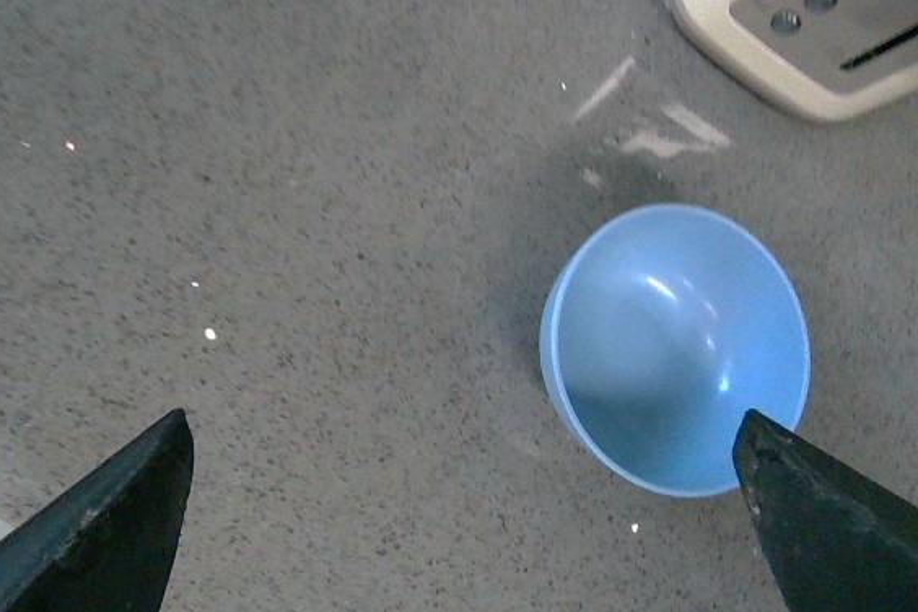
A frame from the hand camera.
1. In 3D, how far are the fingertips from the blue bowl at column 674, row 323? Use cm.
I estimate 26.9 cm.
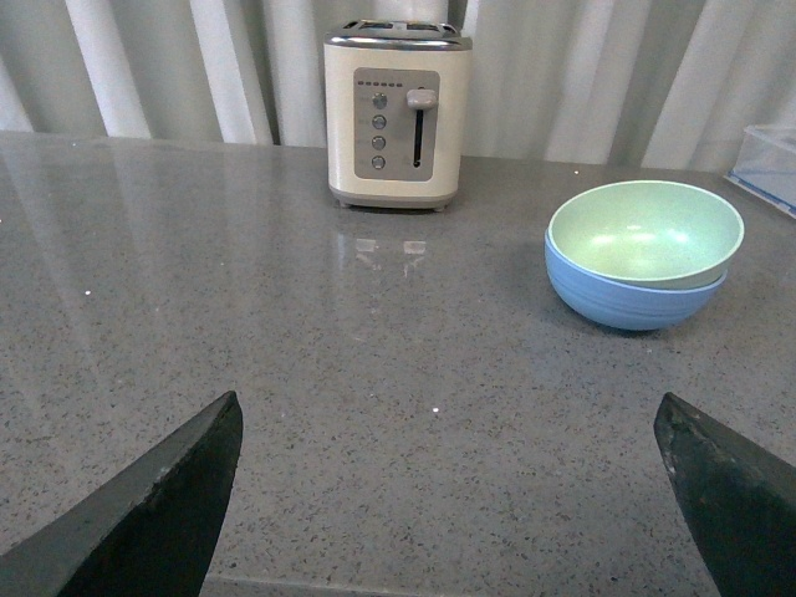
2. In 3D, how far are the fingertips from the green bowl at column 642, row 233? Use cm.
I estimate 40.6 cm.
